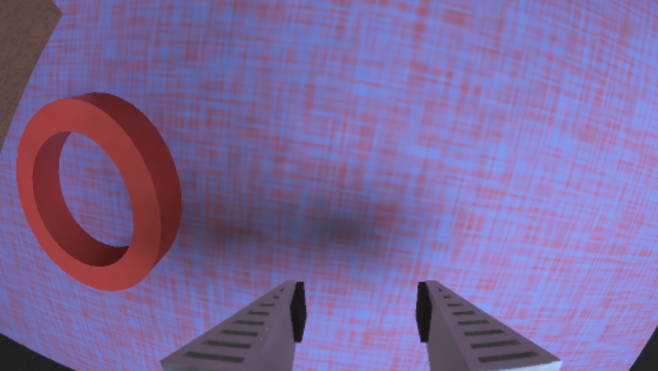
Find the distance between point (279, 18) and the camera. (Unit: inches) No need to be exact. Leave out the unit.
6
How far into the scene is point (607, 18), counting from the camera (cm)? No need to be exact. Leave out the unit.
13
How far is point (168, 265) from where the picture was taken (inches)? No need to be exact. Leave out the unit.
8
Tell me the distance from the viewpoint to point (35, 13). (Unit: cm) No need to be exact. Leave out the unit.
13
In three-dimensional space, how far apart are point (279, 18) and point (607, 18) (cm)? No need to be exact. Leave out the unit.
16
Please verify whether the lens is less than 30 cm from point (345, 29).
yes
